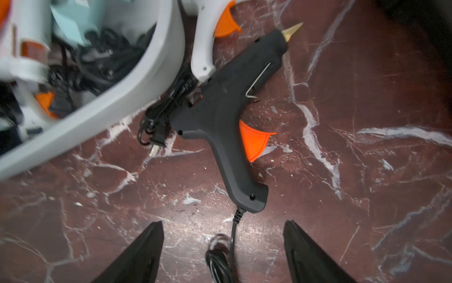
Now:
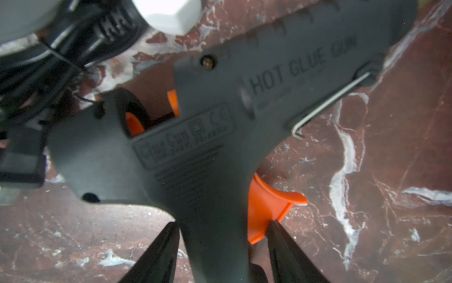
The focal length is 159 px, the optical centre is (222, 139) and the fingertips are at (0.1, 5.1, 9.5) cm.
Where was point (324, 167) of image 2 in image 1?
[295, 126]
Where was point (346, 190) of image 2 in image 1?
[315, 138]
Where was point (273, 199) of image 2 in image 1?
[256, 134]
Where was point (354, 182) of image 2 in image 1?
[319, 132]
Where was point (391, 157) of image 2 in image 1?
[337, 112]
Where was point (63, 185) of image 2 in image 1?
[167, 157]
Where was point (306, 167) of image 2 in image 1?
[284, 128]
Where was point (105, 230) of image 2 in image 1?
[185, 181]
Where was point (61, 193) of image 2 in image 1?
[166, 162]
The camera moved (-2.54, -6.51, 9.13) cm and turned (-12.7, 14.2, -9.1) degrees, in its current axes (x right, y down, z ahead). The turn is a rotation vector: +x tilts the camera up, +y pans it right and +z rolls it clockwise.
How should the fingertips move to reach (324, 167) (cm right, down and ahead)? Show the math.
In image 1: (295, 126)
Lens distortion: small
Corrected for the turn = (295, 126) rotated by (12.7, -14.2, 9.1) degrees = (257, 100)
Disparity in x = 257 - 324 = -67 px
Pixels from centre = 257 - 222 = 35 px
Depth = (focal length · move right - pixels from centre · move ahead) / disparity = (159 · (-2.54) - 35 · 9.13) / (-67) = (-403.86 - 319.55) / (-67) = -723.41 / (-67) = 10.8 cm
Right of the camera = (x - centre x) · depth / focal length = (324 - 222) · 10.8 / 159 = 6.9 cm
Down from the camera = (y - centre y) · depth / focal length = (167 - 139) · 10.8 / 159 = 1.9 cm
From the fingertips = (right, down, depth) - fingertips = (6.9, 1.9, 10.8) - (0.1, 5.1, 9.5) = (6.8, -3.2, 1.3) cm
Between the fingers? no
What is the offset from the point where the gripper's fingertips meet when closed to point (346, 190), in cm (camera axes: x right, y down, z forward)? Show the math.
In image 1: (315, 138)
Lens distortion: small
Corrected for the turn = (315, 138) rotated by (12.7, -14.2, 9.1) degrees = (271, 115)
Disparity in x = 271 - 346 = -75 px
Pixels from centre = 271 - 222 = 49 px
Depth = (focal length · move right - pixels from centre · move ahead) / disparity = (159 · (-2.54) - 49 · 9.13) / (-75) = (-403.86 - 447.37) / (-75) = -851.23 / (-75) = 11.3 cm
Right of the camera ≈ 8.9 cm
Down from the camera ≈ 3.4 cm
From the fingertips = (right, down, depth) - fingertips = (8.9, 3.4, 11.3) - (0.1, 5.1, 9.5) = (8.8, -1.7, 1.8) cm
Between the fingers? no
